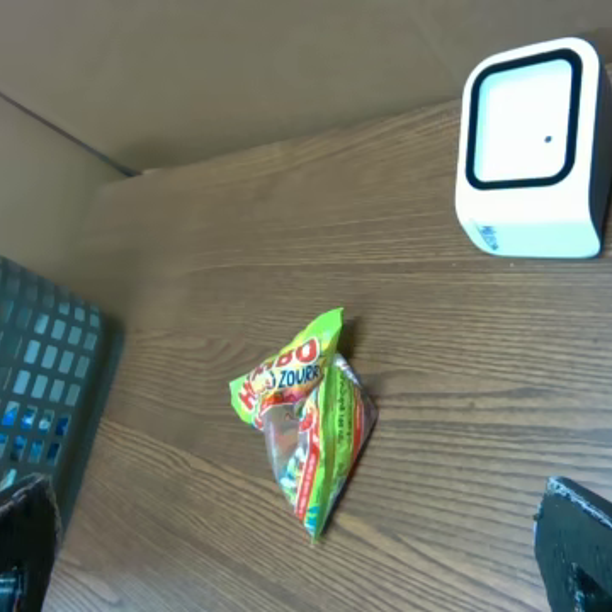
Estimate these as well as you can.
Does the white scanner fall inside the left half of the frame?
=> no
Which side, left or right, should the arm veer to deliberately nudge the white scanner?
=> right
